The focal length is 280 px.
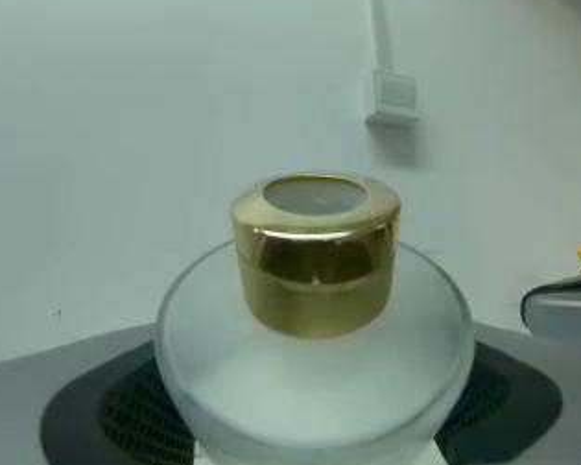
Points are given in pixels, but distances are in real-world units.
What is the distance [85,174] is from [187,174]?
0.151 meters

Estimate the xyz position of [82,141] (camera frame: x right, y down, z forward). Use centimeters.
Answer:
(-30.9, -12.2, 34.5)

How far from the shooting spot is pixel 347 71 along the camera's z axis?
0.417m

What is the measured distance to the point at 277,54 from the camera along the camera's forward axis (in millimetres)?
394

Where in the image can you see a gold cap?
[316,253]

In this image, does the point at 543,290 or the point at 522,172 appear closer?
the point at 543,290

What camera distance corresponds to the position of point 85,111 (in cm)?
34.3

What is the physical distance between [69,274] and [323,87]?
0.480 meters

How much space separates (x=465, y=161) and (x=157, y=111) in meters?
0.551

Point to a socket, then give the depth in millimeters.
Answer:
(393,96), 388 millimeters

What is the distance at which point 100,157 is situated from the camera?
35.2cm

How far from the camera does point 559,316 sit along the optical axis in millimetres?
106

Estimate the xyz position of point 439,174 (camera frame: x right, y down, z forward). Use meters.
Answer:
(0.271, -0.100, 0.455)

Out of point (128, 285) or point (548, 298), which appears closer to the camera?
point (548, 298)

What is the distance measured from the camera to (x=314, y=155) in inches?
16.11

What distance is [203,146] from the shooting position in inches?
14.93

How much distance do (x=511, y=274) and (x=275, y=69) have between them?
0.619m

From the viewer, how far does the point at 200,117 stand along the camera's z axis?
37.6 cm
